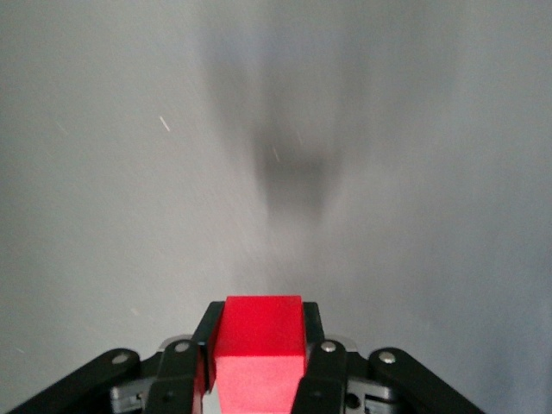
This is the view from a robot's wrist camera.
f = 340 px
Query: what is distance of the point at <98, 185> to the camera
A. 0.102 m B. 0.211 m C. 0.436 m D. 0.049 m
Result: B
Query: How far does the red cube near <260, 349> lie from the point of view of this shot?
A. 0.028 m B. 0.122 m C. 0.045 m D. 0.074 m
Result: B
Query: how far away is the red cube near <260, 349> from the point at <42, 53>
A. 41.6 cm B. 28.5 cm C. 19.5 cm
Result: C
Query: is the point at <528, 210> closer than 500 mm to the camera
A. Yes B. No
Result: A
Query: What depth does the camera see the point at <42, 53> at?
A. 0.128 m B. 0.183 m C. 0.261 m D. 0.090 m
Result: B
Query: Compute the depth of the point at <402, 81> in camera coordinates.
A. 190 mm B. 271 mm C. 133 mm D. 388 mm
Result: A
